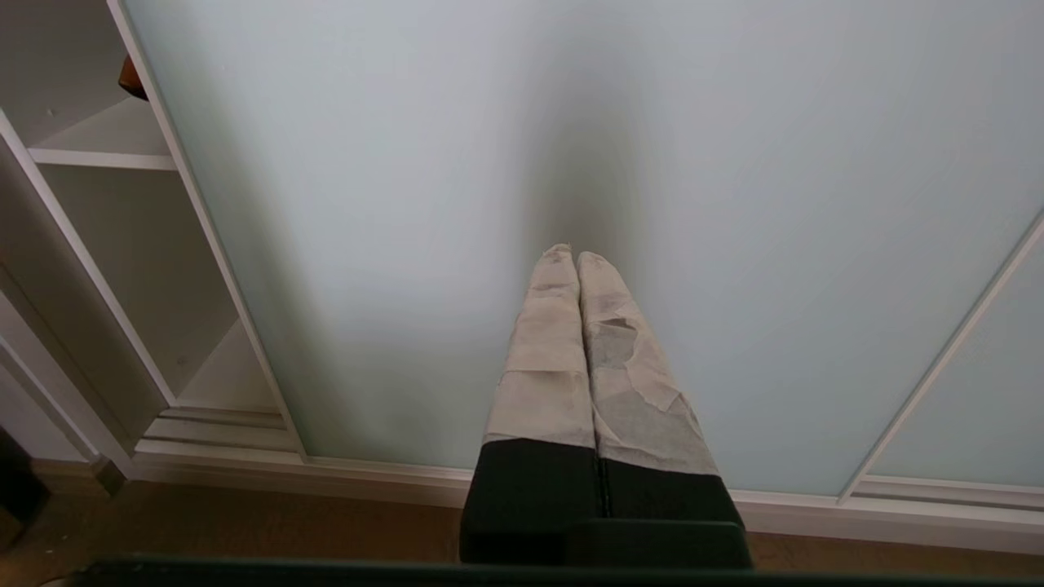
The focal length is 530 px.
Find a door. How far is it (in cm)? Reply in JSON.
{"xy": [571, 122], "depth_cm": 45.5}
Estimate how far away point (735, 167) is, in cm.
47.1
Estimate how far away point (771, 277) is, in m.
0.543
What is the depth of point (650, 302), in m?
0.572
